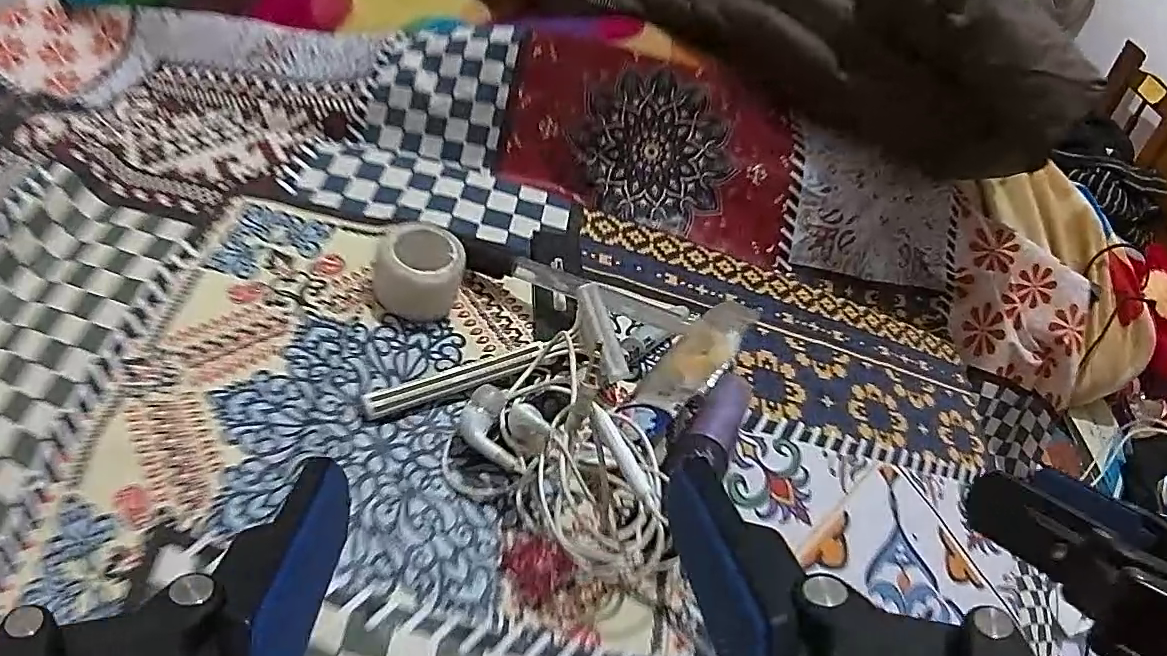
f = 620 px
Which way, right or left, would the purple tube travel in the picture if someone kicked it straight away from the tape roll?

right

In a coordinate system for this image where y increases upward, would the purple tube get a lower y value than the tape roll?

yes

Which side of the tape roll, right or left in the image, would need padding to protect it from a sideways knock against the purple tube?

right

